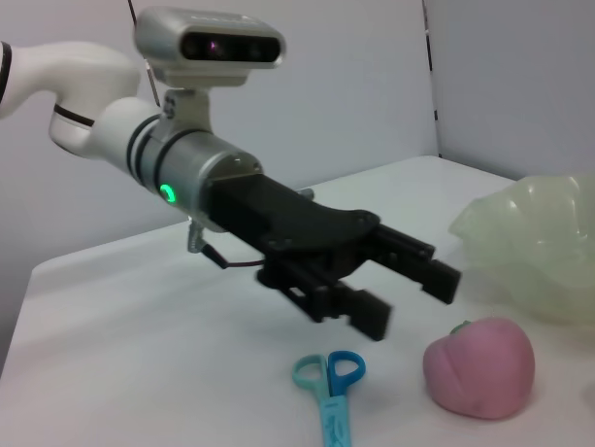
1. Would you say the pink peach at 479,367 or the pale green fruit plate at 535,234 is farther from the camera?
the pale green fruit plate
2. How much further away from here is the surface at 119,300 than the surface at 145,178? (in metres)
~0.231 meters
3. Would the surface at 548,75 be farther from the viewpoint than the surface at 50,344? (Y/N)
Y
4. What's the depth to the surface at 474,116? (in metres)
~0.810 meters
